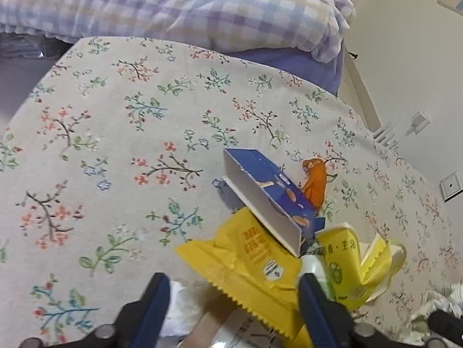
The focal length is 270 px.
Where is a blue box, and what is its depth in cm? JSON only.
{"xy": [270, 204], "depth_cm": 20.1}
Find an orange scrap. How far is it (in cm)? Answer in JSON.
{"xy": [316, 182], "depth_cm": 25.9}
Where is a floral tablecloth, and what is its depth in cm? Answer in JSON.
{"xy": [93, 182], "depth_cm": 18.7}
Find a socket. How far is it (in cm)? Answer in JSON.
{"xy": [452, 187], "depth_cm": 69.5}
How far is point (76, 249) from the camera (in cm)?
16.0
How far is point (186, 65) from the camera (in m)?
0.293
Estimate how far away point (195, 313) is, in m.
0.141
